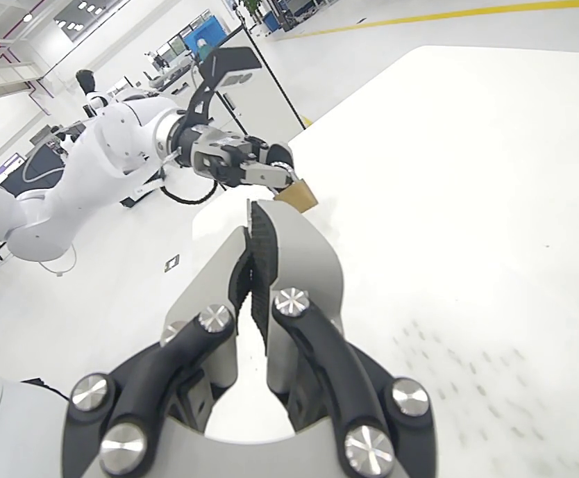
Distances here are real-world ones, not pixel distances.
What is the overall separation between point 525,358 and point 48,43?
7.909m

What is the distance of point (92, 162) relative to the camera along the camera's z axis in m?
0.422

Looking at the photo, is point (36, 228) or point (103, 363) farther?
point (103, 363)

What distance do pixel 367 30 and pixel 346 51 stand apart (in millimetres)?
444

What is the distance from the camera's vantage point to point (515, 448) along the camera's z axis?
20.2cm

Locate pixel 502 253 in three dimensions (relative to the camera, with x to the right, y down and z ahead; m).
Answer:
(0.175, 0.012, 0.293)

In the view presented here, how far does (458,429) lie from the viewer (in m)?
0.224

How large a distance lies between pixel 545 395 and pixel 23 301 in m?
5.043

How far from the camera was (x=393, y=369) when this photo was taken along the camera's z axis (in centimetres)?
27.1

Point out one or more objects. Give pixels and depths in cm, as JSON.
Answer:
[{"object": "padlock", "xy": [296, 194], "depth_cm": 36.9}]

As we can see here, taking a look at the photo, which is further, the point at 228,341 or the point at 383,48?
the point at 383,48

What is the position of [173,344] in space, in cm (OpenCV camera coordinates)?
(-2.7, 2.6, 7.8)

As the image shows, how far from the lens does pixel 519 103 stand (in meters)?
0.412

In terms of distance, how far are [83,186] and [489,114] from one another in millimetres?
544

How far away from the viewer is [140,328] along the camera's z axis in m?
2.006

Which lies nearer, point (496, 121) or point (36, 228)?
point (496, 121)

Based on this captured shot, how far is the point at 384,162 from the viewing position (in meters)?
0.484

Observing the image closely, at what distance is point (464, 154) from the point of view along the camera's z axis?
40.5 cm
